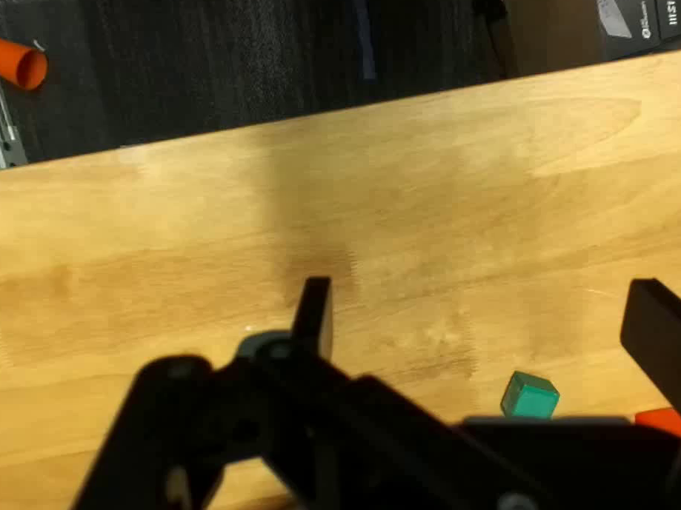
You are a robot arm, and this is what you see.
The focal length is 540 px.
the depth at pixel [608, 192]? ~16 inches
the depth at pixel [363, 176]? ~16 inches
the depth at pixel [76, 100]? ~48 inches
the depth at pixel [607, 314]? ~17 inches
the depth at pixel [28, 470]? ~18 inches
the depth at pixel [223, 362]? ~17 inches
